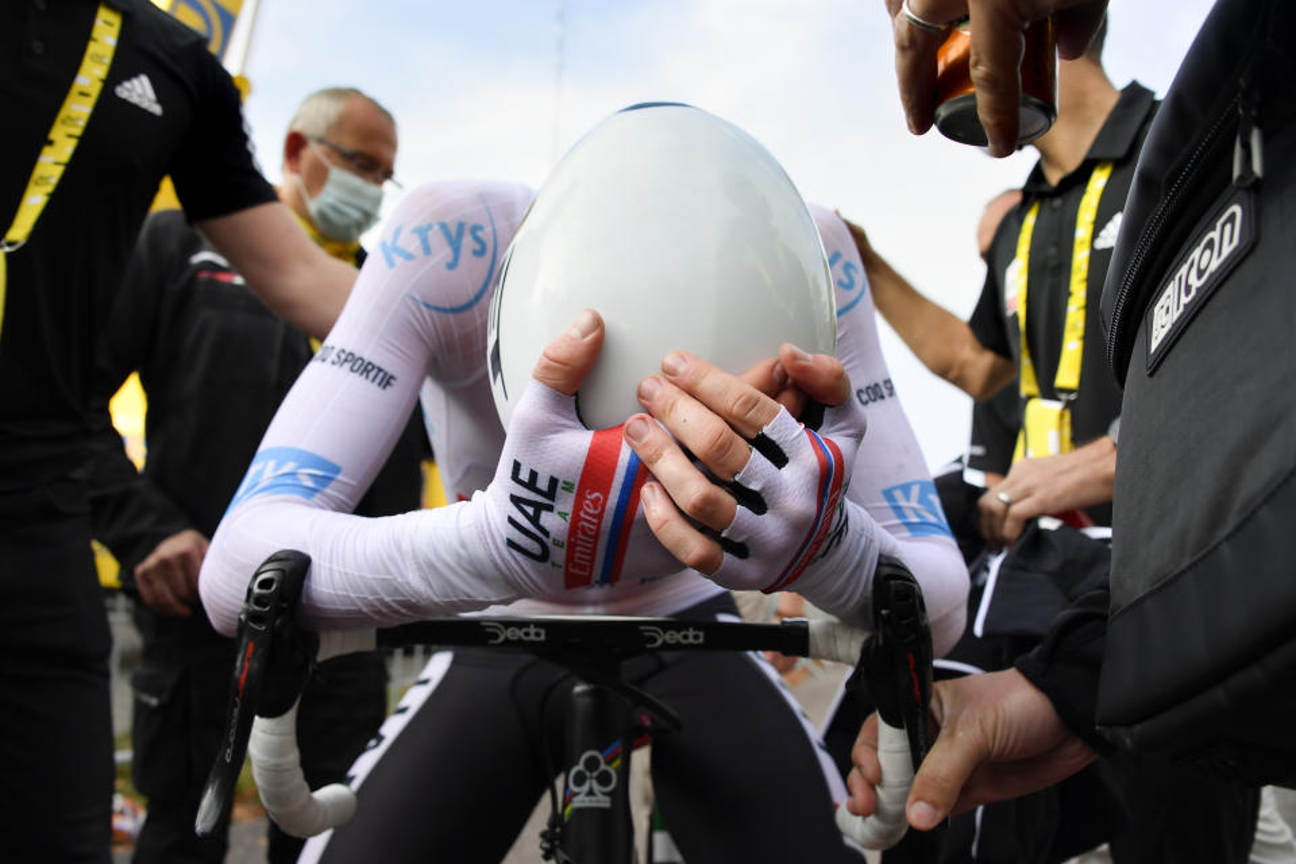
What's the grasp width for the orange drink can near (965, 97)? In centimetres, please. 7.1 cm.
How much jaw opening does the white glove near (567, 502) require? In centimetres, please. 9.4 cm.
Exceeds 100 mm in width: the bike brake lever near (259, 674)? Nope.
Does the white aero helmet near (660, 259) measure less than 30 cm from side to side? Yep.
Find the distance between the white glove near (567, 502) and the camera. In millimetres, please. 730 mm.
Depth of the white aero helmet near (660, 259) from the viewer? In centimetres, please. 76.7 cm.
